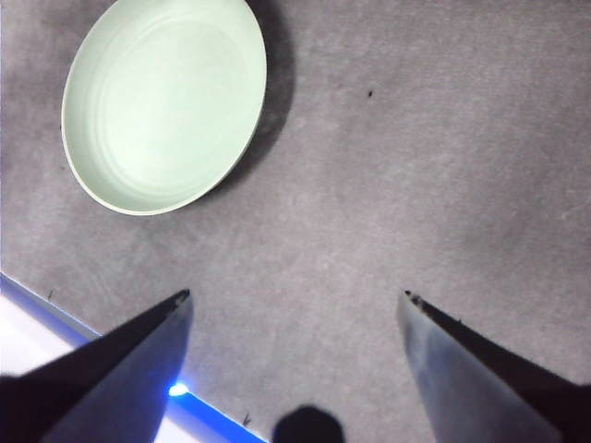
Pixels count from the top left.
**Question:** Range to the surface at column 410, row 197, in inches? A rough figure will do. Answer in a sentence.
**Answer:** The range from the camera to the surface at column 410, row 197 is 11 inches.

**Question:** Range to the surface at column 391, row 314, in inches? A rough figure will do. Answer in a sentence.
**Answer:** The range from the camera to the surface at column 391, row 314 is 11 inches.

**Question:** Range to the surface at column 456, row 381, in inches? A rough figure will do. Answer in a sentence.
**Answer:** The range from the camera to the surface at column 456, row 381 is 4 inches.

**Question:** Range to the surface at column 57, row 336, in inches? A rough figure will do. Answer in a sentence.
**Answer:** The range from the camera to the surface at column 57, row 336 is 15 inches.

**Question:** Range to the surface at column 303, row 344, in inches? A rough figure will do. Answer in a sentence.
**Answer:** The range from the camera to the surface at column 303, row 344 is 11 inches.

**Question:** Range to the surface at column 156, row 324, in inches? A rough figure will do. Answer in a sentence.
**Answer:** The range from the camera to the surface at column 156, row 324 is 4 inches.

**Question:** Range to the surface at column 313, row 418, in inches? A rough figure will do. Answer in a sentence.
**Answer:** The depth at the surface at column 313, row 418 is 11 inches.

